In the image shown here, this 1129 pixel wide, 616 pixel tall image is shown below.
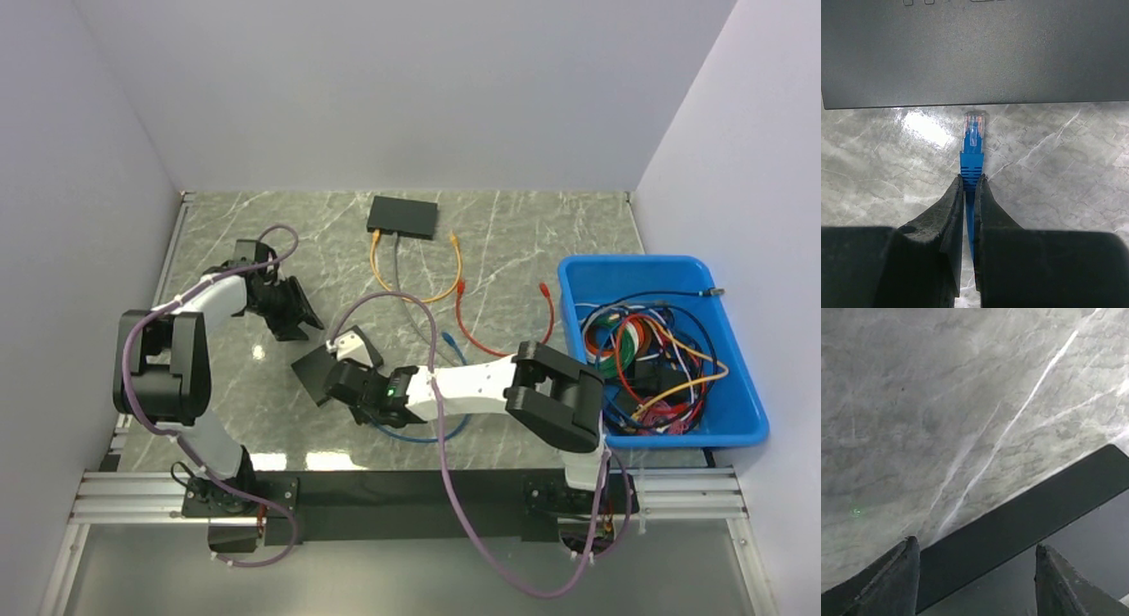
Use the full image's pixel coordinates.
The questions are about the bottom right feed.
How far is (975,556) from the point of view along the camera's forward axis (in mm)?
180

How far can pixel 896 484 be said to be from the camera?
162mm

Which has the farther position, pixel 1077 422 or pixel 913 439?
pixel 1077 422

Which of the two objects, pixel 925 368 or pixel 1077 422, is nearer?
pixel 925 368

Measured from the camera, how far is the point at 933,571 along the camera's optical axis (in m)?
0.18

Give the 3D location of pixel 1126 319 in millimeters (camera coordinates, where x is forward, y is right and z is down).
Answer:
(167, 54, -51)

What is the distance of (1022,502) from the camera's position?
19.3cm

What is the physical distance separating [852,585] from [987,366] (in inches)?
3.22

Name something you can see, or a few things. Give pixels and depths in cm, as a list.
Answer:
- switch (1078,518): 18.4 cm

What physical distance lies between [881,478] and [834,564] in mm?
40

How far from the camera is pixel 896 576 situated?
11.6cm

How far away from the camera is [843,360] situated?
12.8 cm

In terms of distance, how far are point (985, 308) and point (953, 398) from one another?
0.03m

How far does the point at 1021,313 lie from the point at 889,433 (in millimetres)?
55

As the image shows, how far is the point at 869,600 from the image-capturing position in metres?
0.09

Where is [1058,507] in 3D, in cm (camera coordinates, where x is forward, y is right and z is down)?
(18.9, 3.5, 1.9)

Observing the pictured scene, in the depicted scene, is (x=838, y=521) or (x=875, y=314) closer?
(x=875, y=314)

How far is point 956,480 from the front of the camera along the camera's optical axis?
17.4cm
